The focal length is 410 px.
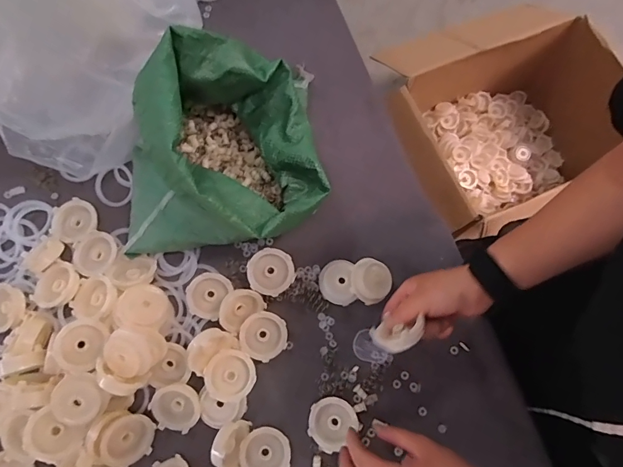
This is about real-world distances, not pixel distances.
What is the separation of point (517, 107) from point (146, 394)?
1.293 metres

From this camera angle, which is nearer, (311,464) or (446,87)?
(311,464)

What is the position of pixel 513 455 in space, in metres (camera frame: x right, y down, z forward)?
(0.234, 0.256, 0.475)

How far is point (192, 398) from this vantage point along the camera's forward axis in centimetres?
45.5

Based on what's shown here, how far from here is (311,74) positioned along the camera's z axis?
1.878 feet

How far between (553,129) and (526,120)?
0.283 feet

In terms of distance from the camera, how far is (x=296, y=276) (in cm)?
51.0

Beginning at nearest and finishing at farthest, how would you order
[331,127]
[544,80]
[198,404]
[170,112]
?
1. [170,112]
2. [198,404]
3. [331,127]
4. [544,80]

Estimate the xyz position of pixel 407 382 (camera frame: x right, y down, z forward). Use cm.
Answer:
(11.3, 17.6, 48.6)

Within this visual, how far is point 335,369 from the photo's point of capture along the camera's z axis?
0.486 m

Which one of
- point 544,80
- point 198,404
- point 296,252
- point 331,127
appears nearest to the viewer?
point 198,404

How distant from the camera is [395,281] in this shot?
504mm

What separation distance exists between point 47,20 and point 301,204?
35.7 cm

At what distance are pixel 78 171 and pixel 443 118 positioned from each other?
1021 millimetres

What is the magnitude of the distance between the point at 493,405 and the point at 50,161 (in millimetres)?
600

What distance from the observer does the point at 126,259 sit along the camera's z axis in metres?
0.494

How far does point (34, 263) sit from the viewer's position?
481mm

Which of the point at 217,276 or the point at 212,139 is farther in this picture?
the point at 212,139

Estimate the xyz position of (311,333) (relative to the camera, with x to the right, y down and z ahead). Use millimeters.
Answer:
(0, 122, 499)

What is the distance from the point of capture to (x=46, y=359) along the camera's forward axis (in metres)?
0.441

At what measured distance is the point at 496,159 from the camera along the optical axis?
1.183 metres

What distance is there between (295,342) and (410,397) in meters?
0.151

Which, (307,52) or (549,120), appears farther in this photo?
(549,120)
